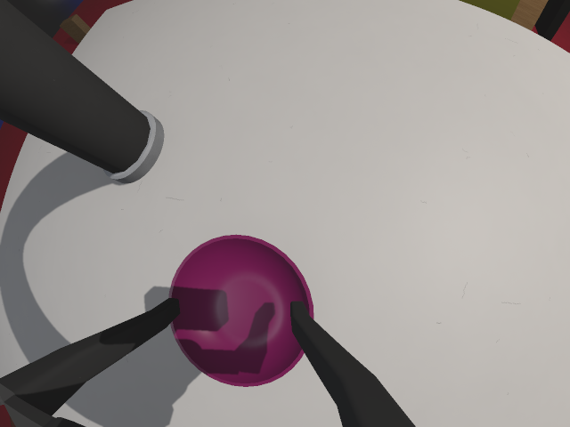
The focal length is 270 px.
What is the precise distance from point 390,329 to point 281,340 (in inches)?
3.49

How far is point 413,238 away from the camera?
0.670ft

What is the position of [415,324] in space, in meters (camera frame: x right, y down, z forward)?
(0.106, 0.090, 0.189)

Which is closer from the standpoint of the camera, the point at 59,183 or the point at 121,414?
the point at 121,414

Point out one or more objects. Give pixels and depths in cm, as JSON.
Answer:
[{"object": "bowl", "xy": [239, 310], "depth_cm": 21.7}]

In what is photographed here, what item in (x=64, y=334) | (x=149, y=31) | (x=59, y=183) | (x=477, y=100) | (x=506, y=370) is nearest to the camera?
(x=506, y=370)

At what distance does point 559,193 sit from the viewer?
17.6 centimetres

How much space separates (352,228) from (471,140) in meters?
0.15

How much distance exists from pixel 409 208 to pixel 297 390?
0.18 m

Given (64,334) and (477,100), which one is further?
(64,334)

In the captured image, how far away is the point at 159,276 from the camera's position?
243 millimetres

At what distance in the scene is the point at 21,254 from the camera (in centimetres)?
31.3

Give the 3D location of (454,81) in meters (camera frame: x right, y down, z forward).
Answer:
(0.183, -0.143, 0.225)

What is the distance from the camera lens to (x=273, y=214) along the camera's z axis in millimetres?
233

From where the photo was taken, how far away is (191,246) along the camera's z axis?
0.24 metres

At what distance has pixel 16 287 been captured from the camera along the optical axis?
303 mm

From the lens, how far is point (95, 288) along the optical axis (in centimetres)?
25.8

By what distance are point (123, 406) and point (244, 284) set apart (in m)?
0.23
